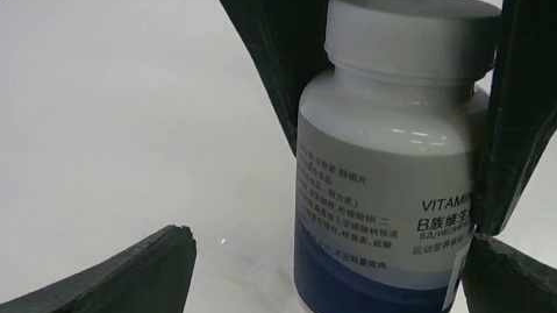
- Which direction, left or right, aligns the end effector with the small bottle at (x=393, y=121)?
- right
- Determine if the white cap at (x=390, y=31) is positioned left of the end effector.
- no
